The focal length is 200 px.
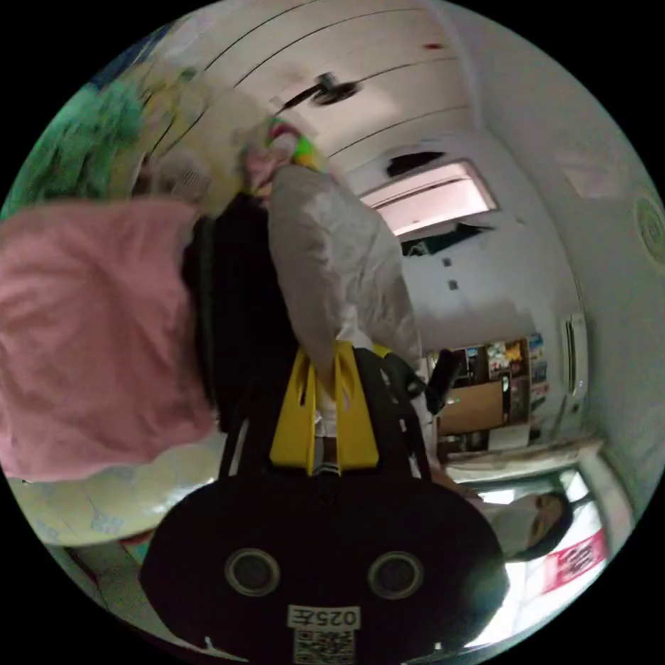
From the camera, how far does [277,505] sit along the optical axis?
4.0 centimetres

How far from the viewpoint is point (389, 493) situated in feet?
0.14

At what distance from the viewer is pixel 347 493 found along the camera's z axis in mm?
44

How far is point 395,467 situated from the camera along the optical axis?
5.5cm

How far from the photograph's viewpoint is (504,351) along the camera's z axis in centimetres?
164.4

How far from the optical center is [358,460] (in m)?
0.06

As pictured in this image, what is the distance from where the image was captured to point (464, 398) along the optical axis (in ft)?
5.90

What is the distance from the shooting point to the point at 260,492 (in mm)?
43

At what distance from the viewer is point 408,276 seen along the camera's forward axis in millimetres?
2321
